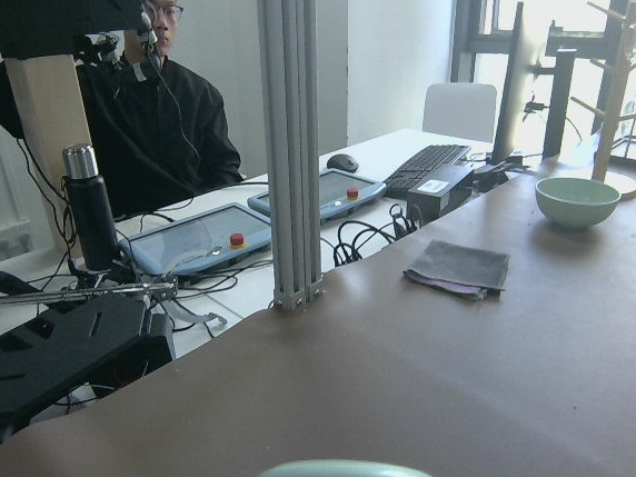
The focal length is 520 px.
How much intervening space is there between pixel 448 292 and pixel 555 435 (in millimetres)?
261

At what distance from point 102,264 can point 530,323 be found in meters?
0.796

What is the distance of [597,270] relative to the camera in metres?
0.763

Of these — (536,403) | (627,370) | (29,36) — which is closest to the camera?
(536,403)

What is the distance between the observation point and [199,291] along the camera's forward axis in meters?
0.948

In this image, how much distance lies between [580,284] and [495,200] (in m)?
0.322

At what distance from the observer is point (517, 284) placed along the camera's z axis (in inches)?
29.05

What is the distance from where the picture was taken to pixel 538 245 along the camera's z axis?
2.769ft

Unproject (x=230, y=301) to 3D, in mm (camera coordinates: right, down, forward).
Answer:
(-155, 113, 914)

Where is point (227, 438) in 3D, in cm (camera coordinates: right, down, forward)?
(-8.7, 19.2, 49.2)

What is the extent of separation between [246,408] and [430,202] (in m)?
0.769

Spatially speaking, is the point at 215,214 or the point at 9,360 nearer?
the point at 9,360

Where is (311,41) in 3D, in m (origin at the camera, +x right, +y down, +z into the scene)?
(-0.007, -0.221, 0.585)

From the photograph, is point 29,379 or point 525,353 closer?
point 29,379

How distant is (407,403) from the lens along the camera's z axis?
530mm

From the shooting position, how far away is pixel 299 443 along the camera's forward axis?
485 mm

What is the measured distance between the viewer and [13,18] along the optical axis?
900 millimetres

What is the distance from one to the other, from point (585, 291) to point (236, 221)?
72.0 centimetres

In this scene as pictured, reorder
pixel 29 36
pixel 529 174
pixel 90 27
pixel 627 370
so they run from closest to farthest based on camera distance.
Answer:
pixel 627 370 → pixel 29 36 → pixel 90 27 → pixel 529 174

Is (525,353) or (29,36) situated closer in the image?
(525,353)

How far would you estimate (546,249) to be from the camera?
0.831 metres

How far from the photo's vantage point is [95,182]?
3.230 feet

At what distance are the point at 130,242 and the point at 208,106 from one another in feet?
2.616
